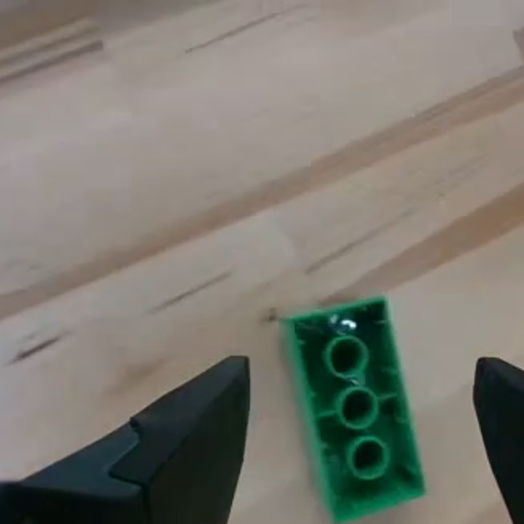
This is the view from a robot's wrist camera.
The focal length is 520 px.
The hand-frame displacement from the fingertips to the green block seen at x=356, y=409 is 0.000 metres left, 0.035 metres down and 0.045 metres forward.
